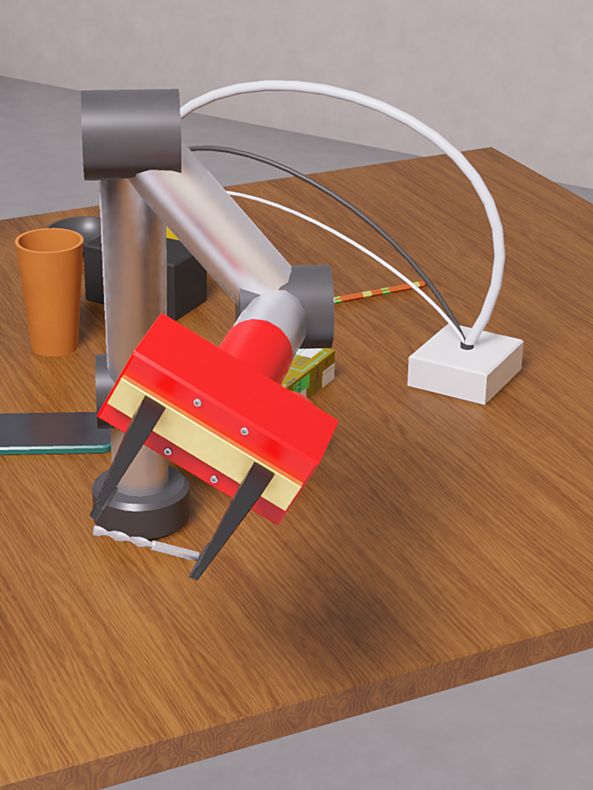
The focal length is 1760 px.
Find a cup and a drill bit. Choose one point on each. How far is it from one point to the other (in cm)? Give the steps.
Cup: pixel (51, 288), depth ≈ 171.8 cm
Drill bit: pixel (152, 545), depth ≈ 99.4 cm
Difference across the image ≈ 24.6 cm
Depth difference = 171.8 - 99.4 = 72.4 cm
Straight-line distance = √(difference across the image² + depth difference²) = √(24.6² + 72.4²) = 76.5 cm
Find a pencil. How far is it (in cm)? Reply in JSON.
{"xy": [377, 292], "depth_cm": 190.2}
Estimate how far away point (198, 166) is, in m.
1.218
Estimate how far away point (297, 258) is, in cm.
200.0
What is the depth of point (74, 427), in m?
1.605
